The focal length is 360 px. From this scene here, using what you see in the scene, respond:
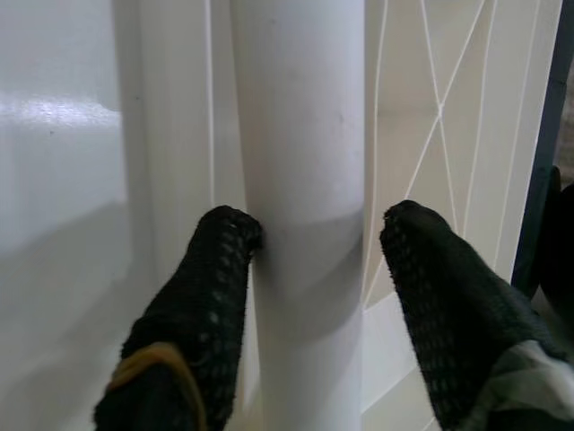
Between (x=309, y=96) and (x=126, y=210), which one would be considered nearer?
(x=309, y=96)

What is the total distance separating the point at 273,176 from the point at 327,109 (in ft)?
0.068

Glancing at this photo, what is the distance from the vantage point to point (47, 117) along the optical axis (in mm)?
132

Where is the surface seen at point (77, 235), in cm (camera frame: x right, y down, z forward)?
(-8.3, 1.0, 14.3)

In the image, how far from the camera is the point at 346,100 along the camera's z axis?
0.293 feet

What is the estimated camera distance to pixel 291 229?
9.2 cm

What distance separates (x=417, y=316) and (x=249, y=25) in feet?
0.248

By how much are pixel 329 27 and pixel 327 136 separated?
24mm

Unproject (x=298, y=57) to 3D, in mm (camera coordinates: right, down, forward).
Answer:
(2, -35, 83)

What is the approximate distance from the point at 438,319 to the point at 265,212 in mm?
47

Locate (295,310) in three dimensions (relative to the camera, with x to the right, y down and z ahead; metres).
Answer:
(0.002, 0.026, 0.096)

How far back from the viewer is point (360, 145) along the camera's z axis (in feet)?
0.316

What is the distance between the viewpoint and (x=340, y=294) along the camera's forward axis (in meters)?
0.097

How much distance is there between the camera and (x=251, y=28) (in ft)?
0.279

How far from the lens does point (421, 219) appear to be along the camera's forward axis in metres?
0.085

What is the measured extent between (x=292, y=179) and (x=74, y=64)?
104mm

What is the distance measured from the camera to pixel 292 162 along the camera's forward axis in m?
0.088

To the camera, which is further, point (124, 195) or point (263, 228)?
point (124, 195)

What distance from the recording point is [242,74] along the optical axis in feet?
0.297

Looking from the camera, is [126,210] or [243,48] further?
[126,210]
